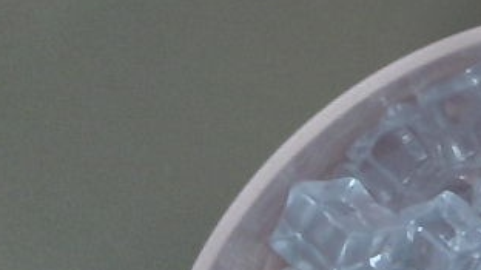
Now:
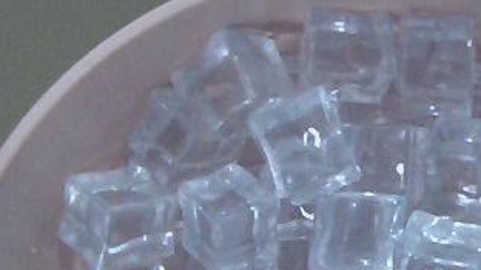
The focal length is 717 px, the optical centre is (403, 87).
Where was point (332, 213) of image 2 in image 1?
out of view
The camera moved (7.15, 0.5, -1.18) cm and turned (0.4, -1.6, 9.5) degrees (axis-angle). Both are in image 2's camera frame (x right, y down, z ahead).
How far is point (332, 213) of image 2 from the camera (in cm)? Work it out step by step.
Same point in image 1: out of view, so can't triangulate
Depth by eye ≈ 19.9 cm
